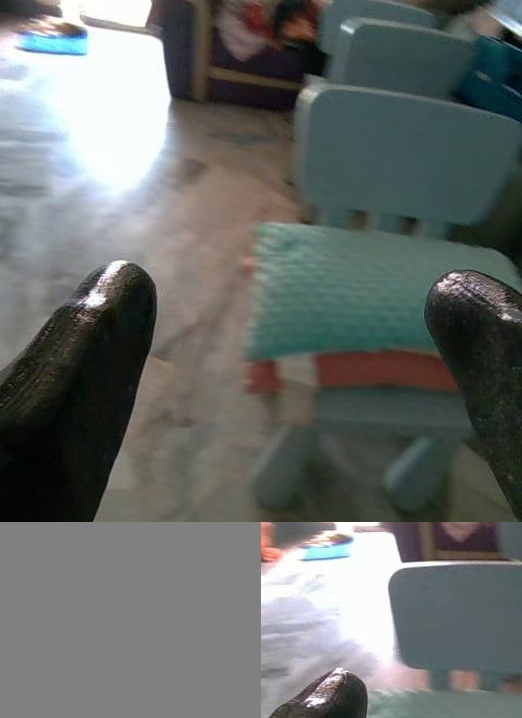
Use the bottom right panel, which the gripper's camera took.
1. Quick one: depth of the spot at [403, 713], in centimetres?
65.3 cm
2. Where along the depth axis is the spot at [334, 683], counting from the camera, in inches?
3.6 in
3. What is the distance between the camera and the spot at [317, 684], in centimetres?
9.2 cm
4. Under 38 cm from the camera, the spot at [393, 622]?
No
